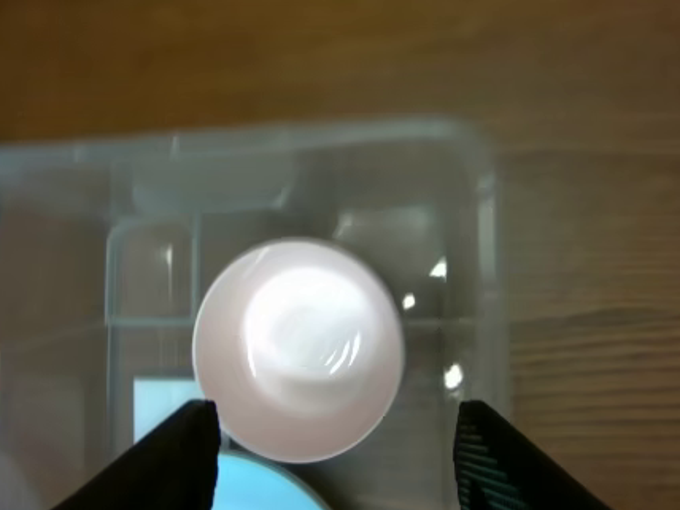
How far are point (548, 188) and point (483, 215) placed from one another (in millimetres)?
145

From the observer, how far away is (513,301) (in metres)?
0.33

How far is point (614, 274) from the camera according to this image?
0.32m

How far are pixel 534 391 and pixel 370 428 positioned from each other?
116 mm

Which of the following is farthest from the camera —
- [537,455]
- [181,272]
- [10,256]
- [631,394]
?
[181,272]

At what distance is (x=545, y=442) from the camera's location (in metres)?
0.32

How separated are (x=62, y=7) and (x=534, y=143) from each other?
1.253 feet

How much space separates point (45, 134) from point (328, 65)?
234 mm

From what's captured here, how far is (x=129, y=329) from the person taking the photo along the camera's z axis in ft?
1.22

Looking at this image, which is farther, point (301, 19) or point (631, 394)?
point (301, 19)

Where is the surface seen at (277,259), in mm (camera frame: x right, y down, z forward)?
(-37, 3, 303)

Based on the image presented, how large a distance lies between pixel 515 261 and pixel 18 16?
438 mm

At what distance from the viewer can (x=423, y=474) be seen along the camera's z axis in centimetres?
32.9

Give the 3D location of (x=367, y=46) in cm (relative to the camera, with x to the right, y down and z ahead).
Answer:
(1.9, -14.5, 35.7)

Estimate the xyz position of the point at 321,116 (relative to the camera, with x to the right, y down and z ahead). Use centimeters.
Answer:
(-1.3, -9.7, 35.9)

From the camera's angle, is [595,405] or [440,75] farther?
[440,75]

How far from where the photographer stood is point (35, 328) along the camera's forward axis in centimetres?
31.1

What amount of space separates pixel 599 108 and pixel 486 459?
0.31 m

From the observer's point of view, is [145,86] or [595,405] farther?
[145,86]

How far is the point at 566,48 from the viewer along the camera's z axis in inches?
13.07

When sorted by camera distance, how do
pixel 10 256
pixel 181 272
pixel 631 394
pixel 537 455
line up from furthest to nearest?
pixel 181 272, pixel 631 394, pixel 10 256, pixel 537 455

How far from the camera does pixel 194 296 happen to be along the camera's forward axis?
0.36 m

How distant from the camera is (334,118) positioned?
0.36 m
